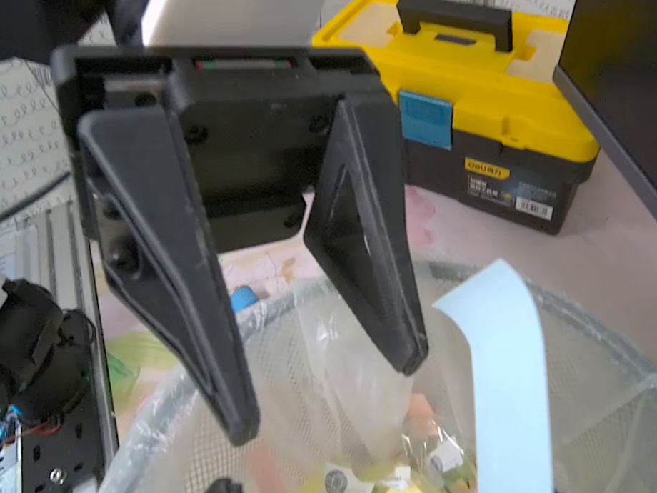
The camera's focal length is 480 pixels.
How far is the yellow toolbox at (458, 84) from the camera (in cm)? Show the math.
Physical size ≈ 22.2 cm
Edges: (423, 187), (486, 7)
Size in pixels = √((486 - 423)² + (187 - 7)²) = 191 px
Depth = focal length · physical size / size in pixels = 480 · 22.2 / 191 = 55.8 cm
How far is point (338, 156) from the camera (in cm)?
16.3
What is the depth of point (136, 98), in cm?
13.2
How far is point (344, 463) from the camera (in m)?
0.315
